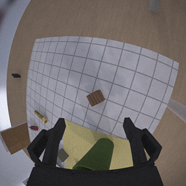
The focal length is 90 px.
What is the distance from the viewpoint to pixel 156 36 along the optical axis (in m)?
0.73

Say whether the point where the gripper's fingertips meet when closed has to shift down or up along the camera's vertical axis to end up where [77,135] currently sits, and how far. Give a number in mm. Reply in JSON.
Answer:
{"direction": "down", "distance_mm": 84}

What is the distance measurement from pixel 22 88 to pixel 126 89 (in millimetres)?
2641

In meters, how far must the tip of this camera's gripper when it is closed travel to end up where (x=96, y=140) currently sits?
0.13

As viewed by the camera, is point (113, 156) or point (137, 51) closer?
point (137, 51)

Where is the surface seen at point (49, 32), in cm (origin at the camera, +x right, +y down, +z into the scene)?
(-85.4, -119.2, 133.8)

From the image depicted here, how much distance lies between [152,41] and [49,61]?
109.0 centimetres

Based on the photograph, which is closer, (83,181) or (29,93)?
(83,181)

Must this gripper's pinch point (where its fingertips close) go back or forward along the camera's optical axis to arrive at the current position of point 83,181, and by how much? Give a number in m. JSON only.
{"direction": "back", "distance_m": 0.093}

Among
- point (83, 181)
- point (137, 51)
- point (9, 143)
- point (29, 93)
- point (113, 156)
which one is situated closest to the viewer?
point (83, 181)

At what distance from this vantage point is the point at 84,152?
25.5 centimetres

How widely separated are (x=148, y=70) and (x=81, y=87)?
166mm

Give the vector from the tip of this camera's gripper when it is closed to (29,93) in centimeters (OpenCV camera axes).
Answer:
(-29.4, -4.3, 20.8)

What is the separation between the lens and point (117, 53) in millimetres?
184

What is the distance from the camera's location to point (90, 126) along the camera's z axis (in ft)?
0.77

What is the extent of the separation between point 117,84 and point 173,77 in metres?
0.14

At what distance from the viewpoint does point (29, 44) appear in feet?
5.41

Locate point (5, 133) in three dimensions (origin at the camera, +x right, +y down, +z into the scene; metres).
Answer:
(-1.551, 0.712, 0.950)

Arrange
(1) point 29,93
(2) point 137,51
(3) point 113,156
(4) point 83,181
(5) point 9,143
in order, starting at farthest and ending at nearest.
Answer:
(5) point 9,143
(1) point 29,93
(3) point 113,156
(2) point 137,51
(4) point 83,181

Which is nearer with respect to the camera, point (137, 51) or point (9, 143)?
point (137, 51)

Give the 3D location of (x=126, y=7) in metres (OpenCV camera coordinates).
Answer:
(0.459, -1.172, 0.784)

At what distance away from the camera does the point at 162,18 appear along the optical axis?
2.047ft

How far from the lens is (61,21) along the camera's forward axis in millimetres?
1200

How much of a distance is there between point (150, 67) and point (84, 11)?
60.51 inches

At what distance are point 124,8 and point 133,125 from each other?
1437 millimetres

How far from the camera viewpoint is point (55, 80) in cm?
26.3

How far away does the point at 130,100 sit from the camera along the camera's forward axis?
7.33 inches
